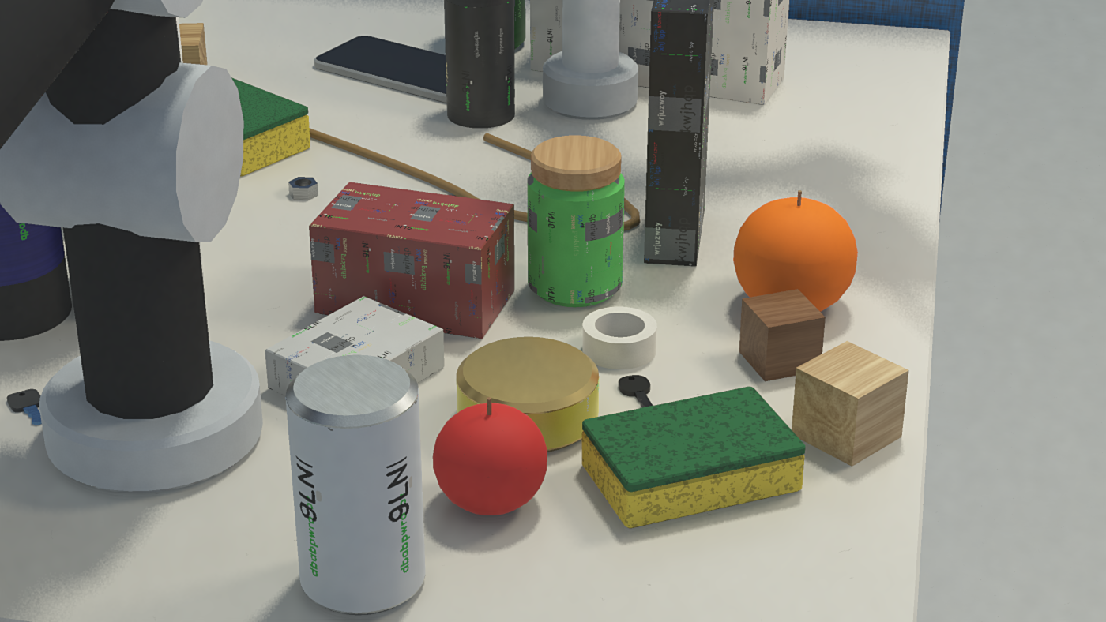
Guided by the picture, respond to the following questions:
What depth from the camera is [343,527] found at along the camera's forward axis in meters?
0.953

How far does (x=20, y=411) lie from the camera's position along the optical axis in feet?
3.787

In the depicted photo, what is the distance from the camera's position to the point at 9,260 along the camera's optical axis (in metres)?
1.204

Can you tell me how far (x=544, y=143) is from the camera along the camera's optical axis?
1256mm

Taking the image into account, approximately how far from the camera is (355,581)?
3.177 ft

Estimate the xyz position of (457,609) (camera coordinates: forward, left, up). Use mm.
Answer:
(988, 49, -155)

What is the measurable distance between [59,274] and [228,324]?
0.114m

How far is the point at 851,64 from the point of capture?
1648 mm

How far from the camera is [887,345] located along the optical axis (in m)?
1.227

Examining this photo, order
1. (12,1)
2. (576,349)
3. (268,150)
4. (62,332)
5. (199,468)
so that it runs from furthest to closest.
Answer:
(268,150)
(62,332)
(576,349)
(199,468)
(12,1)

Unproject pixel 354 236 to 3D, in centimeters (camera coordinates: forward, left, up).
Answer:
(122.3, 12.7, 4.8)

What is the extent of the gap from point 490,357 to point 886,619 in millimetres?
295

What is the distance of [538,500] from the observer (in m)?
1.075

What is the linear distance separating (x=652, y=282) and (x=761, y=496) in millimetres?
265

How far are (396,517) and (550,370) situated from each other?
0.658 ft

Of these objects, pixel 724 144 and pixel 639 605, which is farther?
pixel 724 144

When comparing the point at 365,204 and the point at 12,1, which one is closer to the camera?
the point at 12,1
